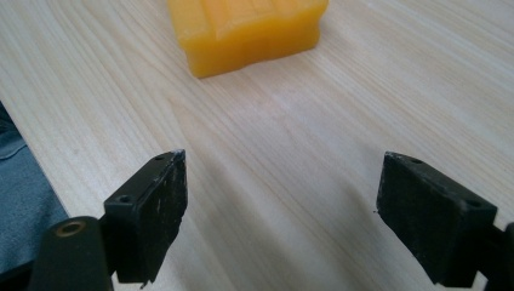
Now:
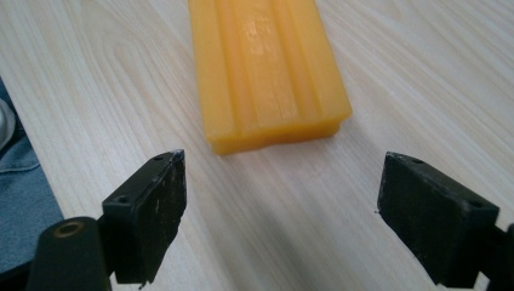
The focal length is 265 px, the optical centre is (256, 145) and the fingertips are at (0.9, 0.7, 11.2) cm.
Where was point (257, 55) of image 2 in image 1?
out of view
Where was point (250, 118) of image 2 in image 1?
[222, 13]
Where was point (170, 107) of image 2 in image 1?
[144, 44]
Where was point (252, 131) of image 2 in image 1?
[227, 31]
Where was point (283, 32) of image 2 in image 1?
out of view
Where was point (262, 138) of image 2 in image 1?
[239, 45]
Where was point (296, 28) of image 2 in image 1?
out of view
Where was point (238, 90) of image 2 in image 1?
out of view
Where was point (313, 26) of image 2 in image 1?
out of view
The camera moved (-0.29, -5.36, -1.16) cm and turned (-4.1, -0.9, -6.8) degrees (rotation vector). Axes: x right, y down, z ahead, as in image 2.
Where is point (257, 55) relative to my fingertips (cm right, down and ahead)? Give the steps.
In image 1: out of view, so can't triangulate
Estimated depth ≈ 13.5 cm
Right of the camera = (x − centre x) × depth / focal length = (257 − 256) × 13.5 / 265 = 0.1 cm
Down from the camera = (y − centre y) × depth / focal length = (55 − 145) × 13.5 / 265 = -4.6 cm
Offset = (right, down, depth) − fingertips = (0.1, -4.6, 13.5) − (0.9, 0.7, 11.2) = (-0.8, -5.3, 2.3) cm
Between the fingers? no
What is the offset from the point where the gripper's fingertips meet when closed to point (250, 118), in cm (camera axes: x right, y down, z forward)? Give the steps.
In image 1: (222, 13)
Lens distortion: small
With the camera's turn undone = (222, 13) rotated by (4.1, 0.9, 6.8) degrees = (243, -14)
Shift in y = -14 − 118 = -132 px
Pixels from centre = -14 − 145 = -159 px
Depth = (focal length × move down − pixels from centre × move ahead) / shift = (265 × (-5.36) − (-159) × (-1.16)) / (-132) = (-1420.4 − 184.44) / (-132) = -1604.84 / (-132) = 12.2 cm
Right of the camera = (x − centre x) × depth / focal length = (250 − 256) × 12.2 / 265 = -0.3 cm
Down from the camera = (y − centre y) × depth / focal length = (118 − 145) × 12.2 / 265 = -1.2 cm
Offset = (right, down, depth) − fingertips = (-0.3, -1.2, 12.2) − (0.9, 0.7, 11.2) = (-1.2, -1.9, 1.0) cm
Between the fingers? maybe
